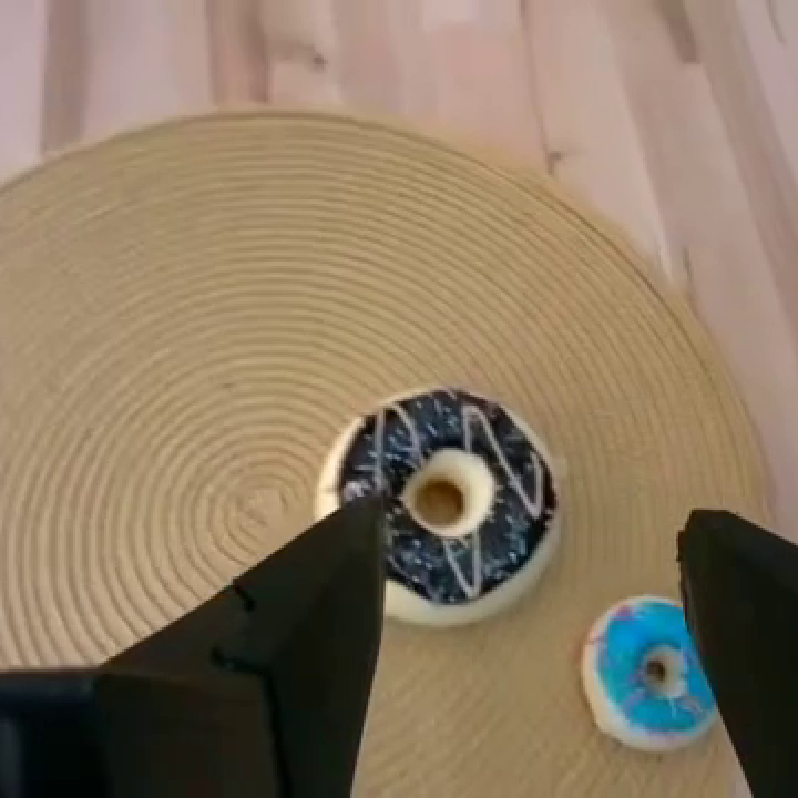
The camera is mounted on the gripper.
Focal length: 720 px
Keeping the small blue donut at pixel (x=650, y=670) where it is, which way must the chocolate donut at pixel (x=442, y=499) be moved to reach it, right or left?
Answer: right
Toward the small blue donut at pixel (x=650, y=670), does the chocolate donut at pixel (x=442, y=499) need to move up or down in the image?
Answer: down
